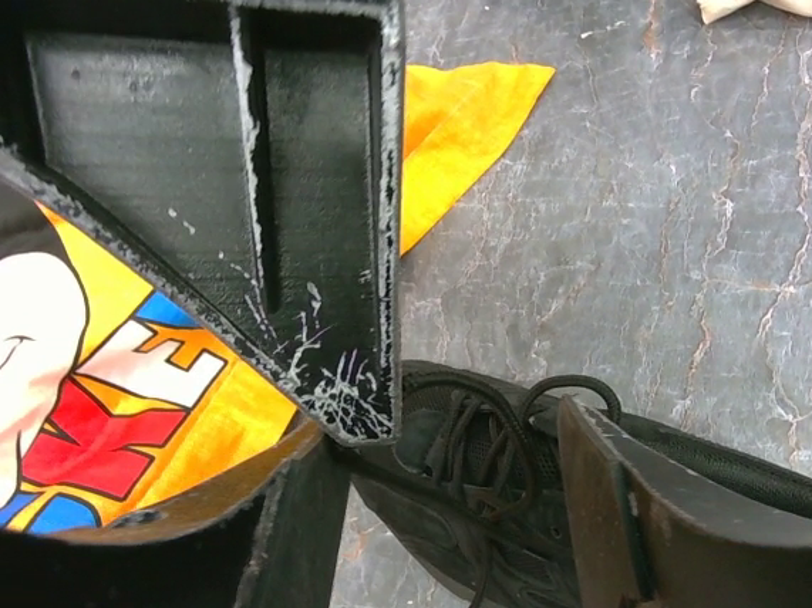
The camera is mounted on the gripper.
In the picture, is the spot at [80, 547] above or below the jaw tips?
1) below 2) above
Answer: 1) below
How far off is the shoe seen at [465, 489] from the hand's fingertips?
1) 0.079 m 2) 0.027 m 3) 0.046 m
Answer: 1) 0.079 m
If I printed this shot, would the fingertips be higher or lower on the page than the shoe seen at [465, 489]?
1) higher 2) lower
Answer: 1) higher
